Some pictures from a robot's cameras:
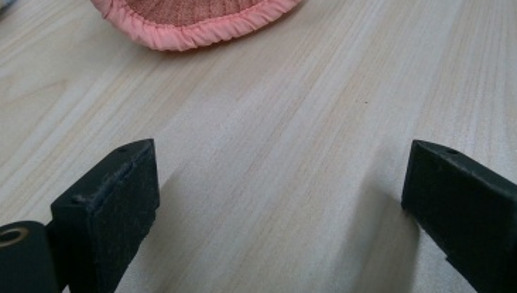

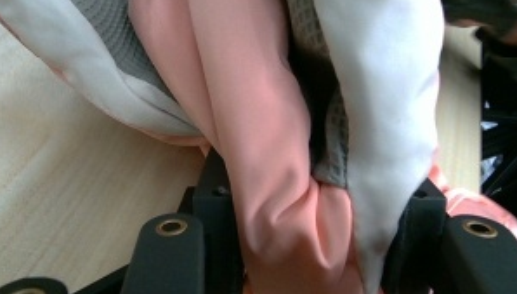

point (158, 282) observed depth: 0.057 meters
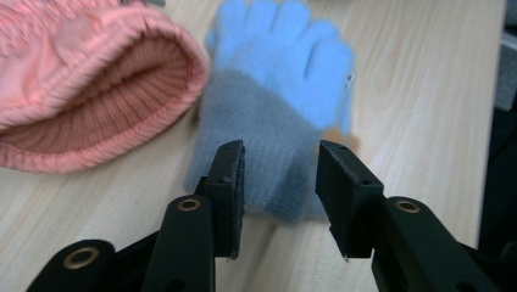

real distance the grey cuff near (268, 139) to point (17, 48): 0.112 meters
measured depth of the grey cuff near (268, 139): 0.119 meters
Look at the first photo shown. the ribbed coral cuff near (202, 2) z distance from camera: 0.117 meters
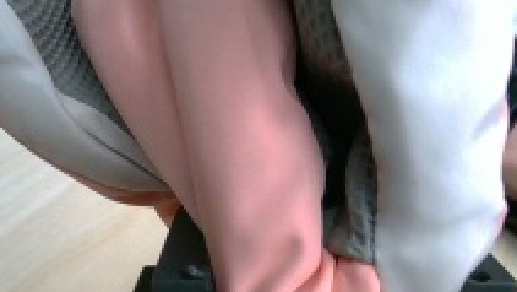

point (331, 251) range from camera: 0.074 meters
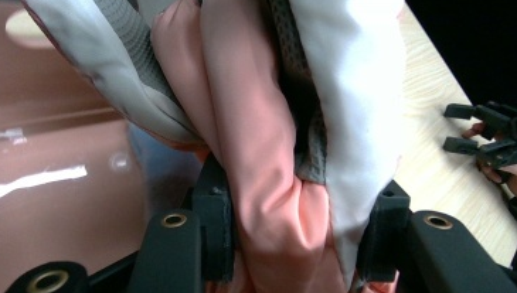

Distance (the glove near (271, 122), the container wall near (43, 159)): 0.171 meters
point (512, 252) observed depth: 0.449 meters
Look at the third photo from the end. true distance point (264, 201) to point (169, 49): 0.080 meters
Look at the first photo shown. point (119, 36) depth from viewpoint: 0.135 meters
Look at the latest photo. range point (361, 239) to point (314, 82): 0.042 meters
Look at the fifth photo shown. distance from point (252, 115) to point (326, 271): 0.043 meters
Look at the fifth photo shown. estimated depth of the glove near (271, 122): 0.071 meters
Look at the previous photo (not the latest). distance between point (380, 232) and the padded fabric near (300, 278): 0.013 meters
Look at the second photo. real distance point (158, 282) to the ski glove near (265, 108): 0.035 meters
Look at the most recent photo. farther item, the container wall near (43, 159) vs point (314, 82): the container wall near (43, 159)
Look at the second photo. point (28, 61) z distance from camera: 0.125 meters
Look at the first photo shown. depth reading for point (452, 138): 0.116 meters
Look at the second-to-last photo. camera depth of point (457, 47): 0.063 meters
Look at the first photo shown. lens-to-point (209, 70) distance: 0.128 meters
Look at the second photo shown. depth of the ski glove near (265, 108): 0.071 meters
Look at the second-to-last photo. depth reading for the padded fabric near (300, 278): 0.071 meters
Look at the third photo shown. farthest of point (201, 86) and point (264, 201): point (201, 86)
